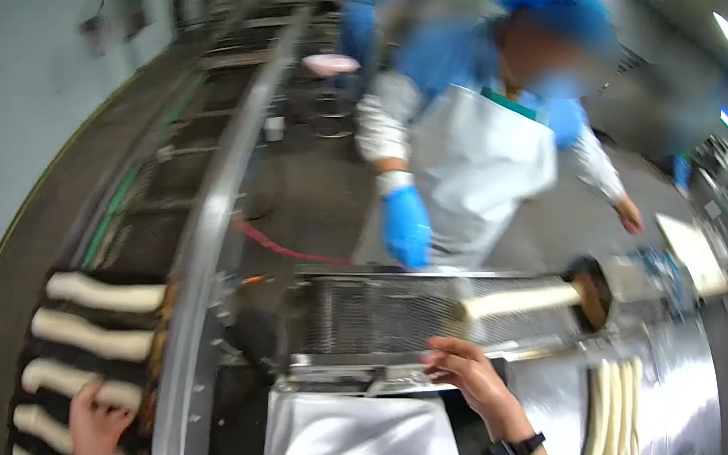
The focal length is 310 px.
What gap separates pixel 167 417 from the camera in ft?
1.22

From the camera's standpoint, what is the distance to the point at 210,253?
604mm

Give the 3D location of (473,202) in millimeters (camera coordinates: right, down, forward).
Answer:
(245, -57, 672)

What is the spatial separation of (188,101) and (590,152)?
1.74 m

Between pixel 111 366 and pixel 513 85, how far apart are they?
36.40 inches

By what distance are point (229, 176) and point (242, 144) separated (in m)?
0.15

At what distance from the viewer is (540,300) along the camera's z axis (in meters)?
0.65

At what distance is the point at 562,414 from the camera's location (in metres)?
0.49

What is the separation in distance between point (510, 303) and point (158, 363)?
72.7 centimetres

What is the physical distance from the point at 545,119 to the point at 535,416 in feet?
2.09

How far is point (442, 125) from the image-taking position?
592 mm

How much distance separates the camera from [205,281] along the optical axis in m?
0.56

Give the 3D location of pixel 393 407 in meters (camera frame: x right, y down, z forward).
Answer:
(0.077, 0.412, 0.636)

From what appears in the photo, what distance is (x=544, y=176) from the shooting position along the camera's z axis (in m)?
0.63

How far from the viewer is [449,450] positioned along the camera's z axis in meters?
0.53

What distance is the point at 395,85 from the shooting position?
61.4 cm

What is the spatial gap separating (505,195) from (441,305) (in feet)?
0.95

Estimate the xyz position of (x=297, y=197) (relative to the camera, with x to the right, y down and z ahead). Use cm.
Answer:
(-33.0, -15.0, 153.5)
